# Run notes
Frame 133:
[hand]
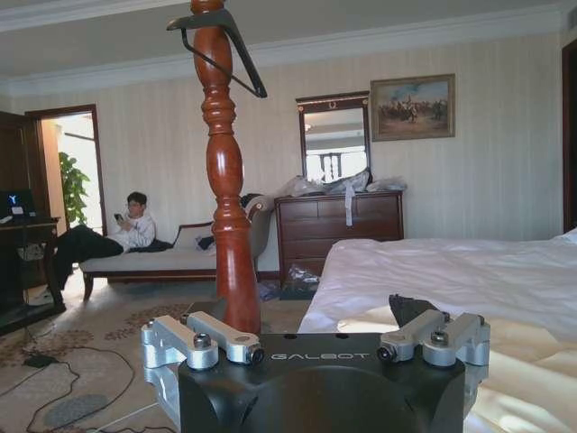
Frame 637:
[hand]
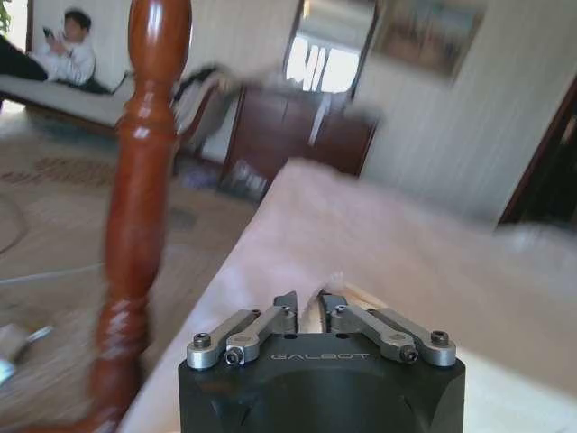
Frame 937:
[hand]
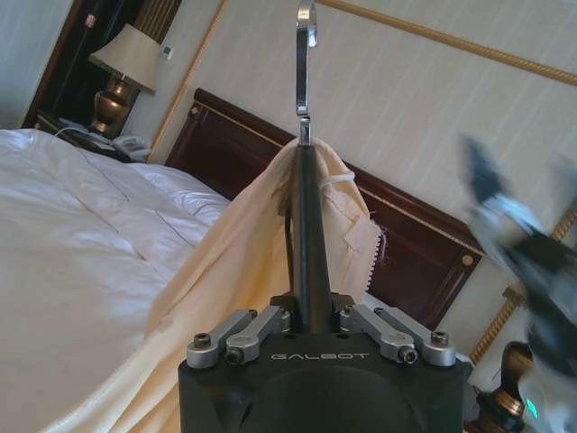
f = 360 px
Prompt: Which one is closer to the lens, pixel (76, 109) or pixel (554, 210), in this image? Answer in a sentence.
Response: The nearer one is pixel (554, 210).

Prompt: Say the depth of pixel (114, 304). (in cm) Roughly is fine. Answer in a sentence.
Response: That's 75 centimetres.

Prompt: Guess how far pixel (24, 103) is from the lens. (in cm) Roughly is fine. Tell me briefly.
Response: Looks like 312 centimetres.

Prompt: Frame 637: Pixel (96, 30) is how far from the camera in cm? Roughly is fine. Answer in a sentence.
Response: That's 331 centimetres.

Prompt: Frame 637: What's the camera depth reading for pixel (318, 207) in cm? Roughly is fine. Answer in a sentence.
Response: The depth is 108 centimetres.

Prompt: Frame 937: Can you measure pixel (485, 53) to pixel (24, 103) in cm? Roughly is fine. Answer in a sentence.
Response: They're about 359 centimetres apart.

